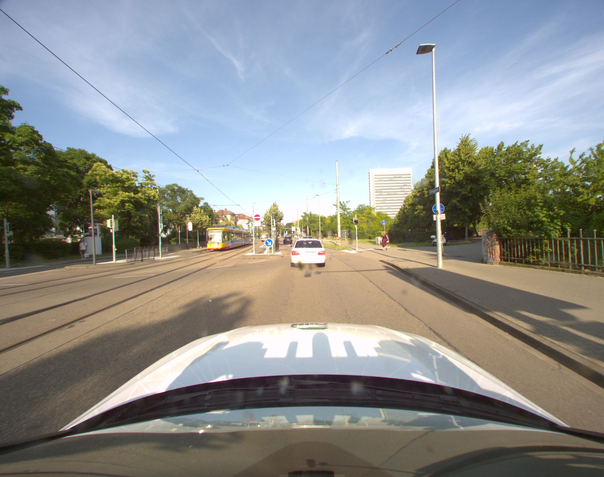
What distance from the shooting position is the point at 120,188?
3180 cm

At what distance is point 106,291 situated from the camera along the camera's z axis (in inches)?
272

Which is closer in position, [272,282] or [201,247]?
[272,282]

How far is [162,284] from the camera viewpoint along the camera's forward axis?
7825 millimetres

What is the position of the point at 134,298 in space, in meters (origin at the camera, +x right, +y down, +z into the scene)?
(-4.43, 1.58, 5.84)

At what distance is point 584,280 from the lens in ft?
18.0

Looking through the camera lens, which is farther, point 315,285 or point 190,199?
point 190,199

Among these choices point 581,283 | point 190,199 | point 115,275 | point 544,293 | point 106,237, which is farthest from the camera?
point 190,199

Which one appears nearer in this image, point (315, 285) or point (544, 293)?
point (544, 293)

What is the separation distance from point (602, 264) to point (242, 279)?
10.3m

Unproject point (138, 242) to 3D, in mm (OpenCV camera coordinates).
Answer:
(-23652, 739, 31917)

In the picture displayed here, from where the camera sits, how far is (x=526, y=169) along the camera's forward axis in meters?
25.1

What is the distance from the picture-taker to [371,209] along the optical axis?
79.4 metres

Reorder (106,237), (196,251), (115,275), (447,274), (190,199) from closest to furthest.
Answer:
(447,274) → (115,275) → (196,251) → (106,237) → (190,199)

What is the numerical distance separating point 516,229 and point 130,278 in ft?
47.9

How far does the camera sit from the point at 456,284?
593 centimetres

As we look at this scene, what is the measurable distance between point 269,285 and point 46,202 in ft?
82.4

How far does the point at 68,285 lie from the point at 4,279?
5.13 meters

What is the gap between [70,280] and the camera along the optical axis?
30.1ft

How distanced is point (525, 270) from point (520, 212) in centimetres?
230

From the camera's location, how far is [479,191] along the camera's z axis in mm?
24382

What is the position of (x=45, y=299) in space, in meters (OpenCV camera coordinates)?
(-7.02, 1.65, 6.08)

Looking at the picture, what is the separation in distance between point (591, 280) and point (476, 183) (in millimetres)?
24459
